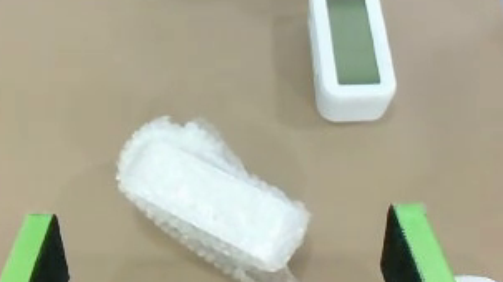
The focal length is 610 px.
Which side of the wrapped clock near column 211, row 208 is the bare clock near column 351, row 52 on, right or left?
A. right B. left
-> A.
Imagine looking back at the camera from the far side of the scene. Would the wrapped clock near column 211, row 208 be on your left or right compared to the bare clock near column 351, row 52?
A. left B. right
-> B.
